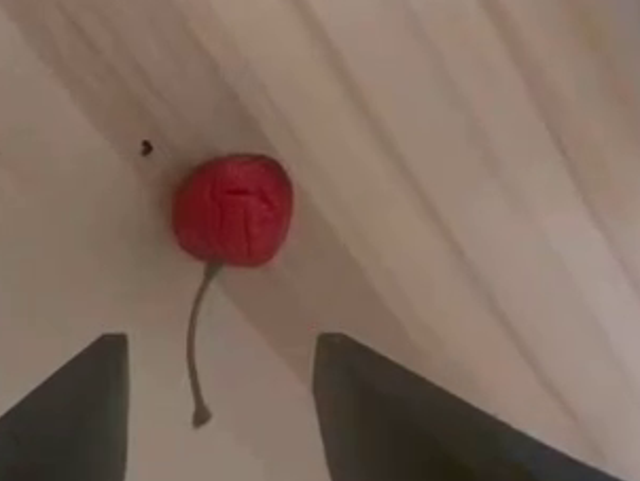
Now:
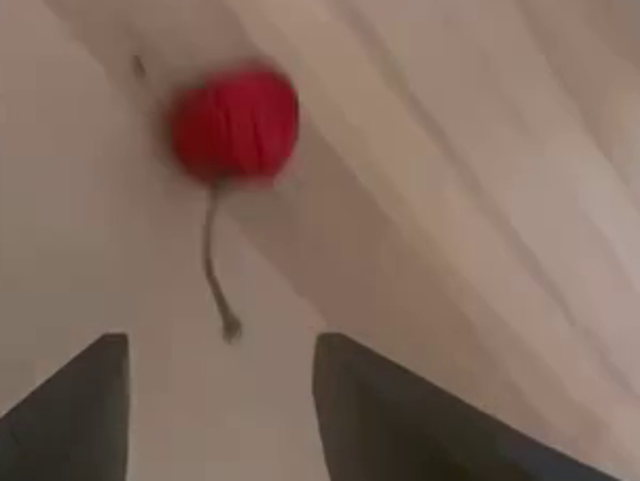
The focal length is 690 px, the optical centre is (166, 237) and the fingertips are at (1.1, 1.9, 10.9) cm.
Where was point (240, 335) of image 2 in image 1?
[209, 423]
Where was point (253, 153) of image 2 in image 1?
[242, 244]
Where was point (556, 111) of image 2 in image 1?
[556, 192]
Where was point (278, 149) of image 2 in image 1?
[267, 241]
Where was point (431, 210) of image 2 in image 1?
[417, 283]
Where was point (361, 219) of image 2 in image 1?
[347, 292]
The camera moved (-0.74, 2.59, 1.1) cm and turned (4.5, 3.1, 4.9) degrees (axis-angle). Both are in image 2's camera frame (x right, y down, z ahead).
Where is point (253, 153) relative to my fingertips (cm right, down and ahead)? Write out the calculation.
Match in image 1: (242, 244)
Lens distortion: small
With the camera's turn undone = (242, 244) rotated by (-4.5, -3.1, -4.9) degrees = (207, 293)
Parallax in y = 293 - 153 = 140 px
Pixels from centre = 293 - 237 = 56 px
Depth = (focal length * move down - pixels from centre * move ahead) / parallax = (690 * 2.59 - 56 * 1.1) / 140 = (1787.1 - 61.6) / 140 = 1725.5 / 140 = 12.3 cm
Right of the camera = (x - centre x) * depth / focal length = (253 - 166) * 12.3 / 690 = 1.6 cm
Down from the camera = (y - centre y) * depth / focal length = (153 - 237) * 12.3 / 690 = -1.5 cm
Offset = (right, down, depth) - fingertips = (1.6, -1.5, 12.3) - (1.1, 1.9, 10.9) = (0.5, -3.4, 1.4) cm
Between the fingers? no
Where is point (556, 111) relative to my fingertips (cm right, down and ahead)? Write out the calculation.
Match in image 1: (556, 192)
Lens distortion: small
With the camera's turn undone = (556, 192) rotated by (-4.5, -3.1, -4.9) degrees = (504, 216)
Parallax in y = 216 - 111 = 105 px
Pixels from centre = 216 - 237 = -21 px
Depth = (focal length * move down - pixels from centre * move ahead) / parallax = (690 * 2.59 - (-21) * 1.1) / 105 = (1787.1 - (-23.1)) / 105 = 1810.2 / 105 = 17.2 cm
Right of the camera = (x - centre x) * depth / focal length = (556 - 166) * 17.2 / 690 = 9.7 cm
Down from the camera = (y - centre y) * depth / focal length = (111 - 237) * 17.2 / 690 = -3.1 cm
Offset = (right, down, depth) - fingertips = (9.7, -3.1, 17.2) - (1.1, 1.9, 10.9) = (8.6, -5.0, 6.3) cm
Between the fingers? no
